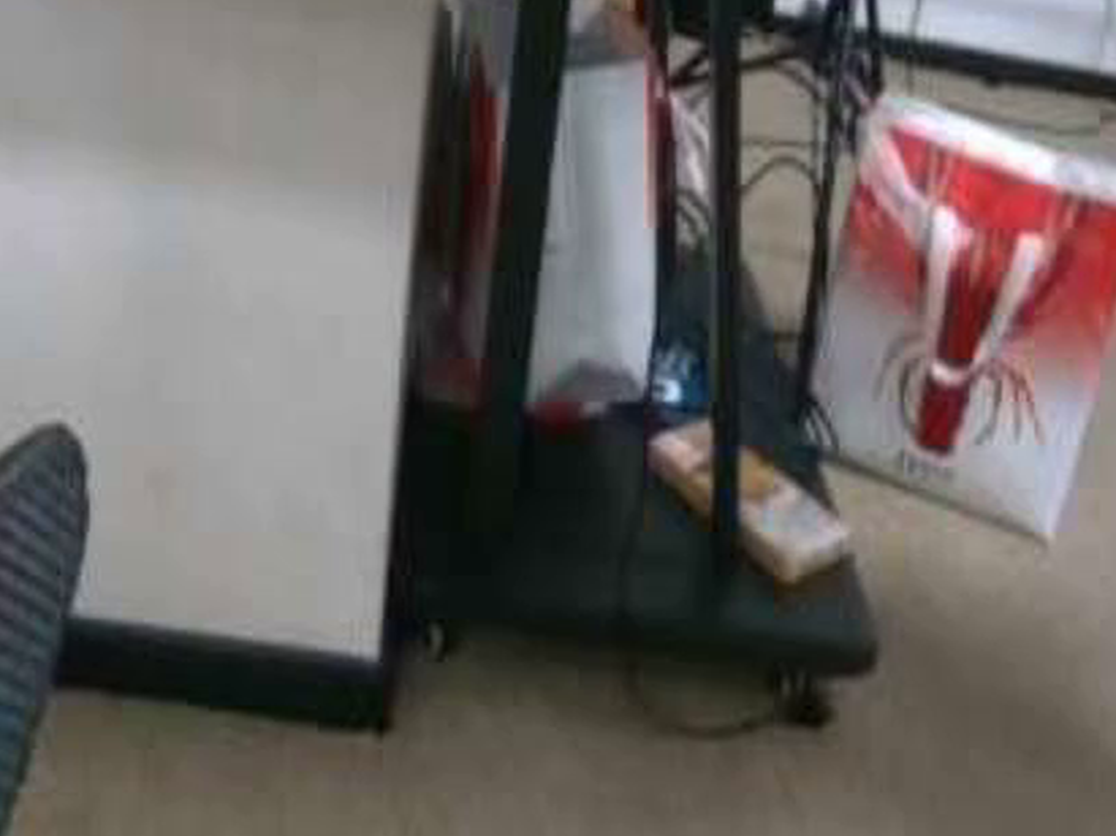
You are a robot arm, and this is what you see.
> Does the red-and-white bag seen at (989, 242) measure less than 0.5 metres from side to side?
Yes
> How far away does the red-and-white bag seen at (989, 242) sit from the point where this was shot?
1.35 metres
